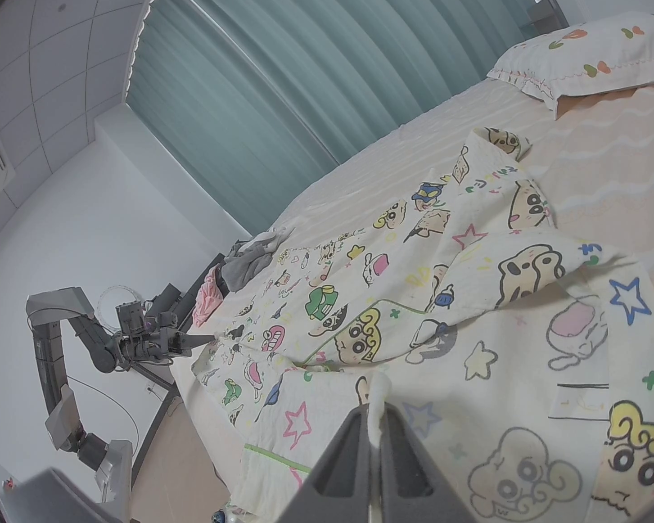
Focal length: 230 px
What is the distance between the surface at (478,245) and the surface at (190,114), measured point to point?
[a] 153.3 cm
[b] 271.9 cm
-> b
Compute the depth of the surface at (193,243) in camera coordinates.
[a] 167.9 cm
[b] 71.6 cm
[c] 109.6 cm
[d] 257.2 cm
-> d
I'd like to know the distance between the surface at (516,394) and the surface at (322,350).
[a] 30.0 cm
[b] 13.9 cm
[c] 6.4 cm
-> b
What depth does the camera see the surface at (190,114) at?
[a] 87.8 cm
[b] 131.1 cm
[c] 195.8 cm
-> c
For this image, determine the depth of the surface at (322,350).
[a] 32.4 cm
[b] 9.8 cm
[c] 58.8 cm
[d] 17.9 cm
-> d
Tell me by how much the surface at (478,245) is farther from the camera than the surface at (509,381).
[a] 3.3 cm
[b] 0.8 cm
[c] 1.6 cm
[d] 6.7 cm
-> d
